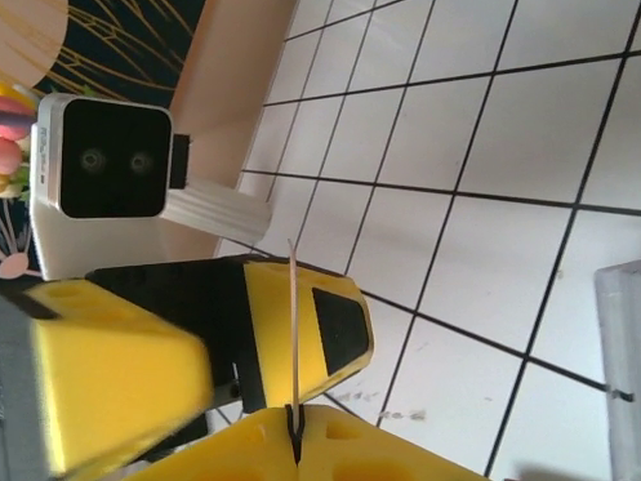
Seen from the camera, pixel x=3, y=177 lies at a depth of 47.5 cm.
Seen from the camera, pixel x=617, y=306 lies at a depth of 29.5 cm.
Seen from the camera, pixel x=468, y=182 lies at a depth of 40.3 cm.
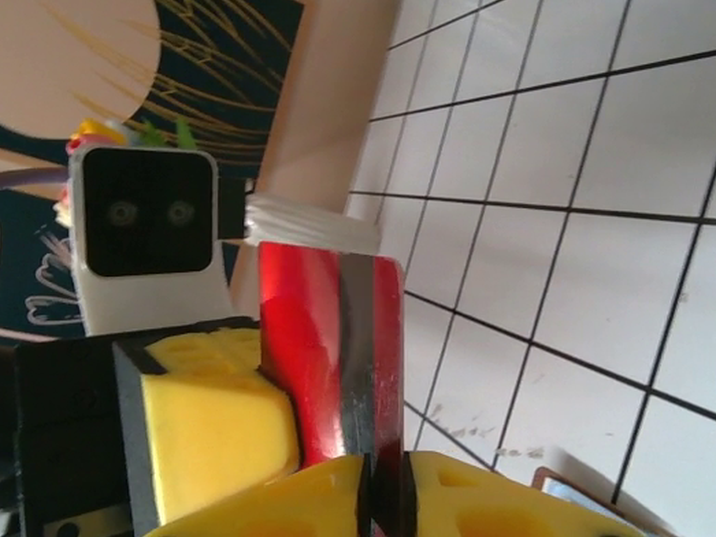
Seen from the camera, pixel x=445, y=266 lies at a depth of 51.1 cm.
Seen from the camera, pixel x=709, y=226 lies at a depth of 29.2 cm.
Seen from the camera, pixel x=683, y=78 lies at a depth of 32.7 cm.
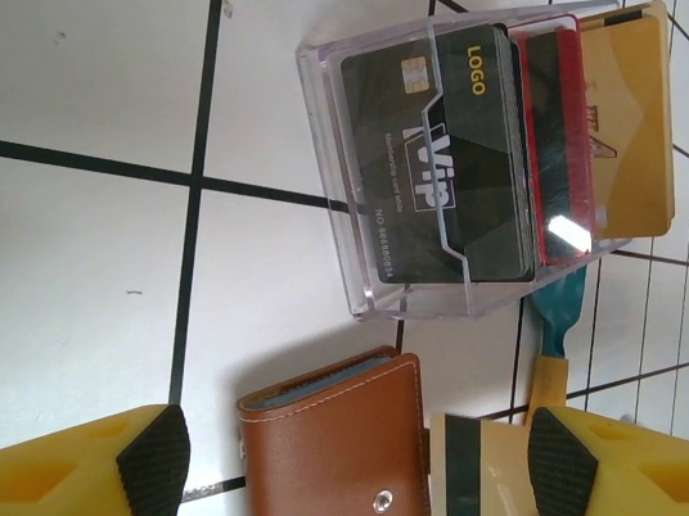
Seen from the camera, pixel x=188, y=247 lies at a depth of 15.8 cm.
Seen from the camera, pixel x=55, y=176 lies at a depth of 13.3 cm.
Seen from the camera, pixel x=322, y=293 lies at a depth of 19.3 cm.
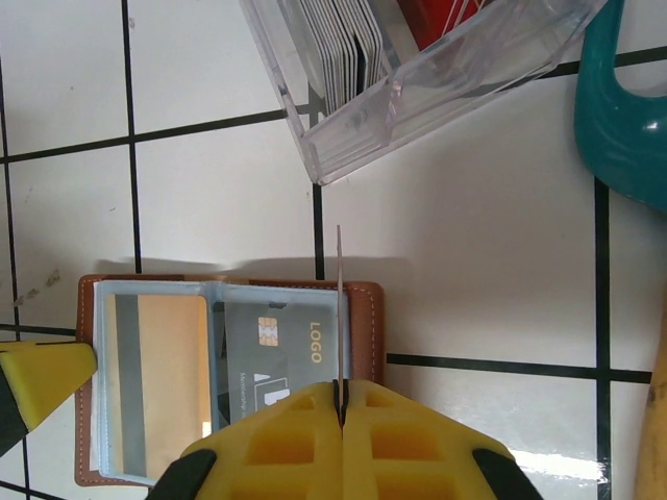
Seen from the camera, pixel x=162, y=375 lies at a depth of 18.8 cm.
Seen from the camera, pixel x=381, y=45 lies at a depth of 15.4 cm.
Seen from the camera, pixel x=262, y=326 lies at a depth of 16.5 cm.
